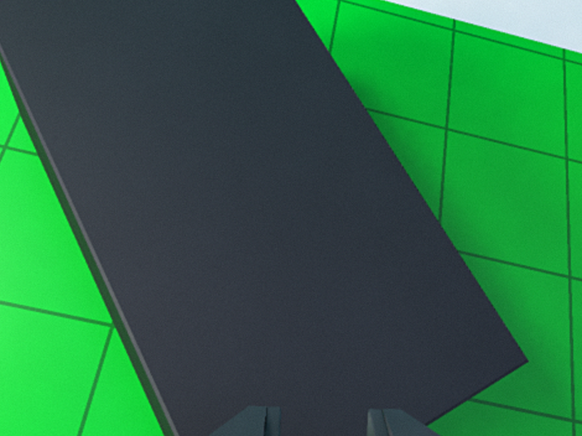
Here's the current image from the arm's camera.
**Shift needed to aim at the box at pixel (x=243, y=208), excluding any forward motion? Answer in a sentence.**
The move is 18 millimeters left and 27 millimeters up.

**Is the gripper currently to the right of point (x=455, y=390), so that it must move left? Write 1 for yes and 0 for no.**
0

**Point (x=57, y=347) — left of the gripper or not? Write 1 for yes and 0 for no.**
1

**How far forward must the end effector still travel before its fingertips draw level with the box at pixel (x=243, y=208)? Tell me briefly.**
61 millimeters or so.

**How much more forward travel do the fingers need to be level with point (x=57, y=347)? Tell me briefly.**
Approx. 91 millimeters.

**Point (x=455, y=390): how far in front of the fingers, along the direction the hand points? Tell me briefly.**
Around 45 millimeters to go.

